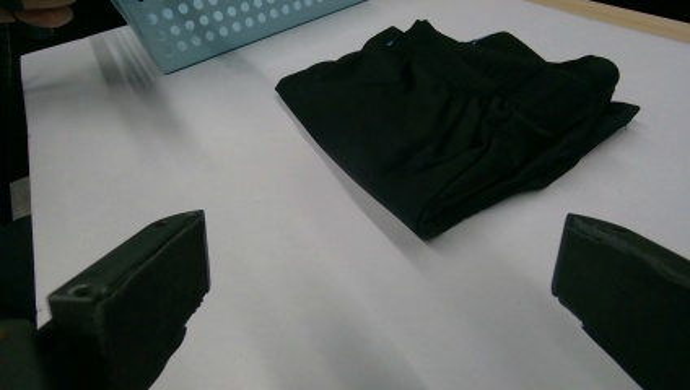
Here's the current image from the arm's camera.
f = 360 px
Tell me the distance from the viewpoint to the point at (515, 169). roughly 199 millimeters
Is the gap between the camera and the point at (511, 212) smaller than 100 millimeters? nope
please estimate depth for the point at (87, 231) roughly 228 millimeters
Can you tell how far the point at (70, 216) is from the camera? roughly 239 millimeters
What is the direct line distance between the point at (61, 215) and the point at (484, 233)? roughly 275 millimeters
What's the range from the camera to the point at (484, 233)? roughly 192 millimeters
